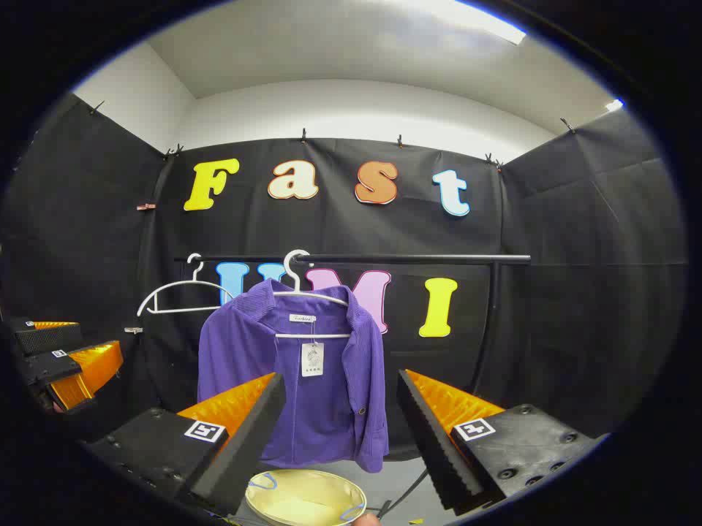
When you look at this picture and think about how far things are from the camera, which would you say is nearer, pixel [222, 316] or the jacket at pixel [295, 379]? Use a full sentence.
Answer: Of pixel [222, 316] and the jacket at pixel [295, 379], the one in front from the camera's view is pixel [222, 316].
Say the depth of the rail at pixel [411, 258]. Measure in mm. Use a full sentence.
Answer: From the lens, the rail at pixel [411, 258] is about 367 mm away.
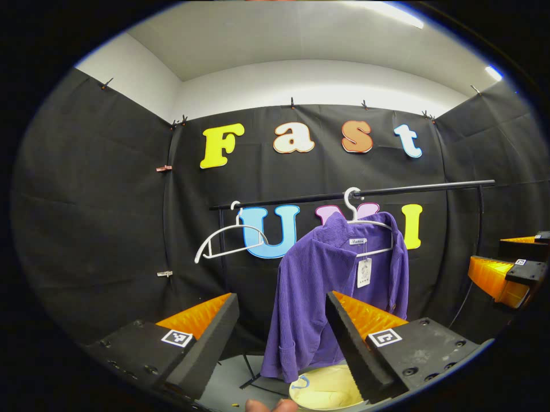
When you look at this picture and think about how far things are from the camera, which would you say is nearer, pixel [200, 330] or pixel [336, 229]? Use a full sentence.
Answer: Of pixel [200, 330] and pixel [336, 229], the one in front from the camera's view is pixel [200, 330].
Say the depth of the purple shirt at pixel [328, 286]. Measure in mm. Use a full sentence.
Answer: From the lens, the purple shirt at pixel [328, 286] is about 383 mm away.
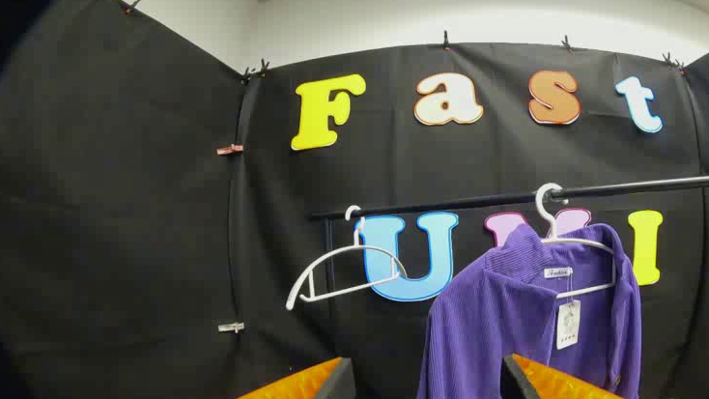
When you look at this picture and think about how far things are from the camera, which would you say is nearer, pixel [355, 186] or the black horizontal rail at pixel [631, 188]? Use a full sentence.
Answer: Of pixel [355, 186] and the black horizontal rail at pixel [631, 188], the one in front from the camera's view is the black horizontal rail at pixel [631, 188].
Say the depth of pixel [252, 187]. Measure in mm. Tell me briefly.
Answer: From the lens, pixel [252, 187] is about 1144 mm away.
